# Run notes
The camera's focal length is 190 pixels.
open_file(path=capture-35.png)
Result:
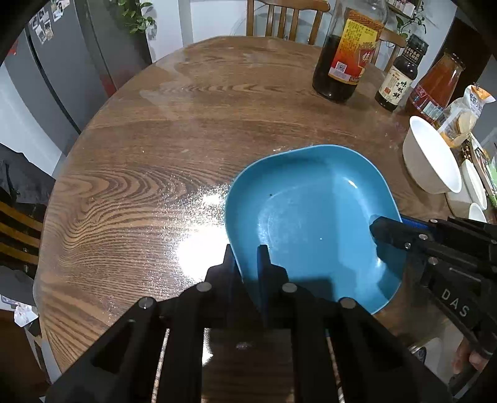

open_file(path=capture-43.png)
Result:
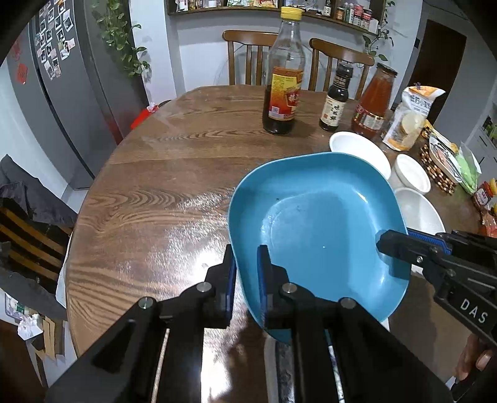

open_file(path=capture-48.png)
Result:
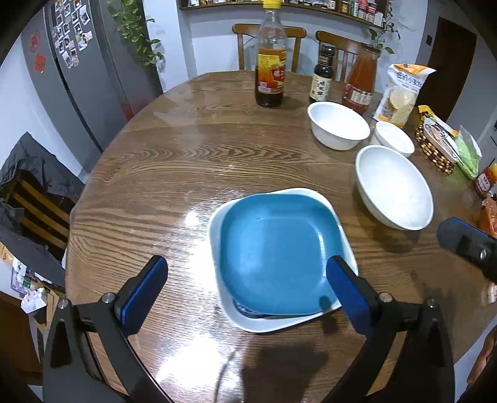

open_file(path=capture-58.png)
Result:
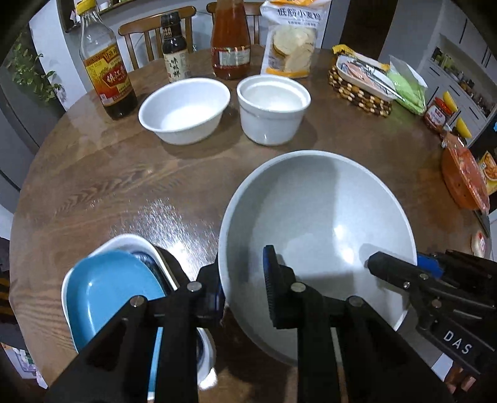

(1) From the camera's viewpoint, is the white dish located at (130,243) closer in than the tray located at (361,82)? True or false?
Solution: True
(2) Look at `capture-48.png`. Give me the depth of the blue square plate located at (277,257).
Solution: 7.6 inches
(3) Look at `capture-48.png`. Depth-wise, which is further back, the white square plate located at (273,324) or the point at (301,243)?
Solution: The point at (301,243)
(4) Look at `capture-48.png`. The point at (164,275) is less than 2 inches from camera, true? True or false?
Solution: False
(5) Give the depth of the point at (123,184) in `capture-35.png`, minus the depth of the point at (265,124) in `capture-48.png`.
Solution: -7.4 inches
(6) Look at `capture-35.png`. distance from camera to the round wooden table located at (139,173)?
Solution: 6.0 inches
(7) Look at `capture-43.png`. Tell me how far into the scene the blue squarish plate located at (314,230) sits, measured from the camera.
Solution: 5.2 inches
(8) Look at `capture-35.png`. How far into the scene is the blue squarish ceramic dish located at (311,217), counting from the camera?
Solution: 5.3 inches
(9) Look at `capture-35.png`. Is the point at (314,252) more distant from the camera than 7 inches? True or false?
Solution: False
